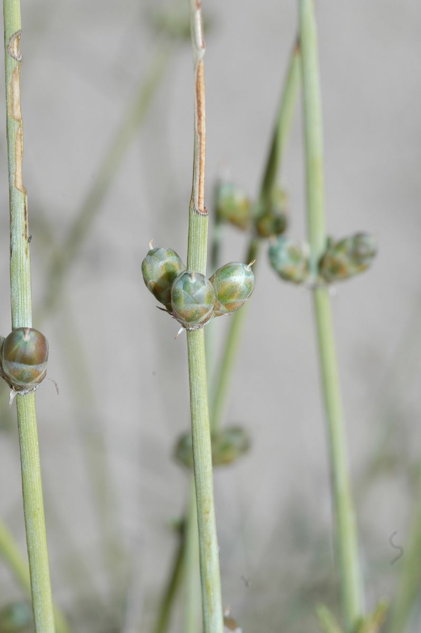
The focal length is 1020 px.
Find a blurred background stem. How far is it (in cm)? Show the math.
Pixel: (254, 241)
Endpoints: (213, 428), (295, 42)
Span in pixels = √((295 - 213)² + (428 - 42)²) = 395 px
Physical span ≈ 6.9 cm
Distance = focal length × physical span / span in pixels = 1020 × 6.9 / 395 = 17.8 cm
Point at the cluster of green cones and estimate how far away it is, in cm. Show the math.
Pixel: (195, 288)
Endpoints: (143, 278), (248, 297)
Span in pixels = √((248 - 143)² + (297 - 278)²) = 107 px
Physical span ≈ 1.3 cm
Distance = focal length × physical span / span in pixels = 1020 × 1.3 / 107 = 12.4 cm
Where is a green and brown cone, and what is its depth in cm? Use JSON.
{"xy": [161, 273], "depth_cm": 12.1}
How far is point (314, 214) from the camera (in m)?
0.162
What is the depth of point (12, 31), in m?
0.114
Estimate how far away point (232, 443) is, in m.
0.190
